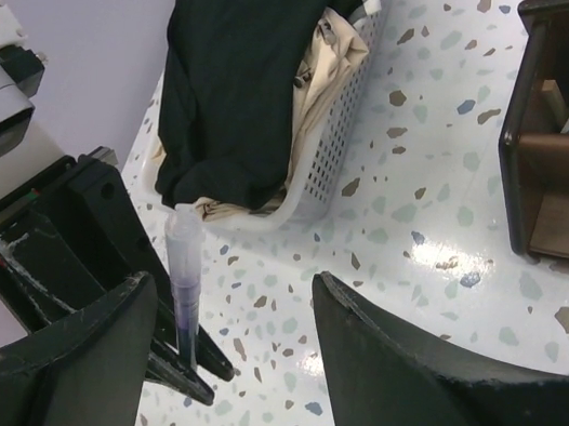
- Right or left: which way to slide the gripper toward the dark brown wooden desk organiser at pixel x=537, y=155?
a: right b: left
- a: right
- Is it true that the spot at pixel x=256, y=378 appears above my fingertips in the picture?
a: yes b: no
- b: no
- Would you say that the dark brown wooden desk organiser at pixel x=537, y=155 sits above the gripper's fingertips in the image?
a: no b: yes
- b: yes
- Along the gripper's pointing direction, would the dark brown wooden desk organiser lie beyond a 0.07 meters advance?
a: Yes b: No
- a: Yes
